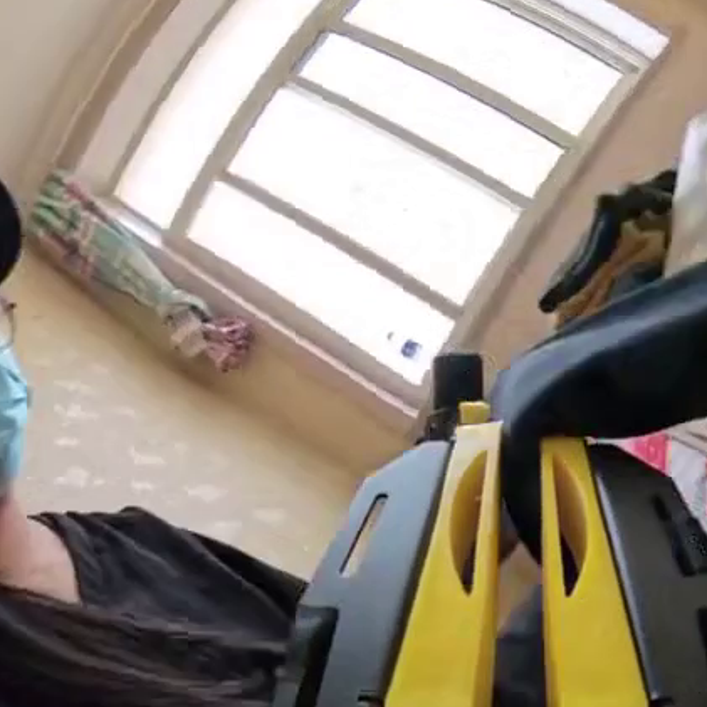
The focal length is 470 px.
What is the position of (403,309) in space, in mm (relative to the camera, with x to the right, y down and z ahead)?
(182, -163, 1771)

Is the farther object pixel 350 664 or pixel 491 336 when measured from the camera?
pixel 491 336

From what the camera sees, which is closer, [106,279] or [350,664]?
[350,664]

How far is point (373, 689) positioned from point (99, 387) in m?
1.556

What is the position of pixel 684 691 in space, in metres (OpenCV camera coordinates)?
(0.042, 0.046, 0.041)

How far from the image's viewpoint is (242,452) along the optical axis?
1.497 meters

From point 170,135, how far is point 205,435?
154.1cm

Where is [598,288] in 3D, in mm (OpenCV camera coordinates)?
(328, -100, 587)

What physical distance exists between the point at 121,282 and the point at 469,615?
6.734 feet

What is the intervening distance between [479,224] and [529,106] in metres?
0.517

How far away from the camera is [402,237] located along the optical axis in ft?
5.849

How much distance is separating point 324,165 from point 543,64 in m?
0.943

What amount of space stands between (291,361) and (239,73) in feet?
4.564

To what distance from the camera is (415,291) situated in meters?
1.750

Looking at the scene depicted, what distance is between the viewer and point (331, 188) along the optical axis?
1.882 m

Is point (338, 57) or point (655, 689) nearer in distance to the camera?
point (655, 689)

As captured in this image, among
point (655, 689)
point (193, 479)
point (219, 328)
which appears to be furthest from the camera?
point (219, 328)

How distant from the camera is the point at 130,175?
227.4cm

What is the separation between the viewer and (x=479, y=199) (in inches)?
66.46

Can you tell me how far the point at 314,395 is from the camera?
175.7 cm

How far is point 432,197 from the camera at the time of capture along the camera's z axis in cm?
174.7

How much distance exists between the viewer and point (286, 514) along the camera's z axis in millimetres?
1295

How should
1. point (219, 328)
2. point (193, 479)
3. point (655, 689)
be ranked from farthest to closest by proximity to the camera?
point (219, 328) > point (193, 479) > point (655, 689)
